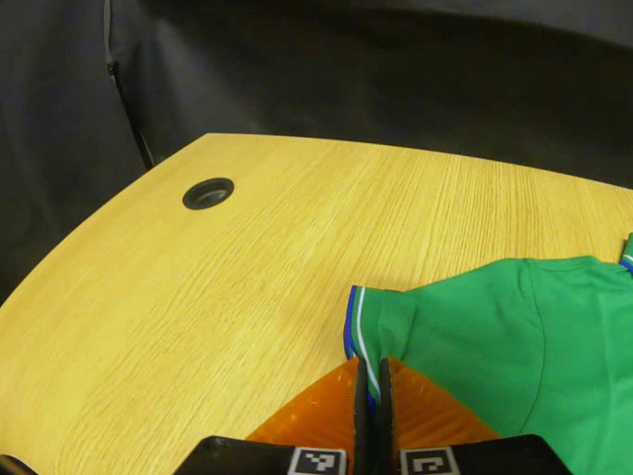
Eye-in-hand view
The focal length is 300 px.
Determine whether the green polo shirt at column 601, row 358 is positioned farther from the camera than the spot at column 585, row 94. Yes or no?
No

So how far away from us is the spot at column 398, row 164 in this picture?
27 cm

Between the spot at column 588, row 231 and the spot at column 219, row 34, what's closest to the camera?
The spot at column 588, row 231

